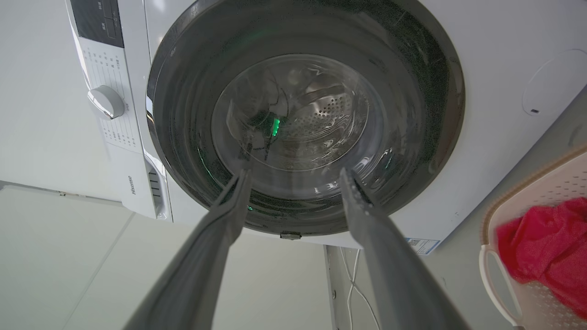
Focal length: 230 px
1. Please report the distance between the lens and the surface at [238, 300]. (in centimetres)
120
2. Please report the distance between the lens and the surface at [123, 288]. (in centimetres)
109
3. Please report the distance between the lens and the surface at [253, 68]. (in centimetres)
31
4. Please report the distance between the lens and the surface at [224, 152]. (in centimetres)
43
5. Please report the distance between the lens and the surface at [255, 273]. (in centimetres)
131
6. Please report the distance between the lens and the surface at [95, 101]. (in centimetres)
39
